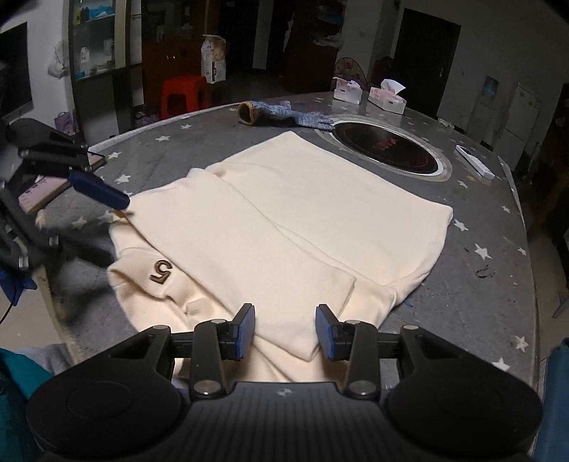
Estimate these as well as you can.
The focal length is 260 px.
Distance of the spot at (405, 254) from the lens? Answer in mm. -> 241 millimetres
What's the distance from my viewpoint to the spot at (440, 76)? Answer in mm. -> 3272 millimetres
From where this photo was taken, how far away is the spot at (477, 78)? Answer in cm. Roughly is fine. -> 286 centimetres
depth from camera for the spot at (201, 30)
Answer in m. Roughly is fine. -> 1.69 metres
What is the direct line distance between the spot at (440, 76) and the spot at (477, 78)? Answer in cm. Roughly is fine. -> 69 centimetres
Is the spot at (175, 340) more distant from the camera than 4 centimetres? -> Yes
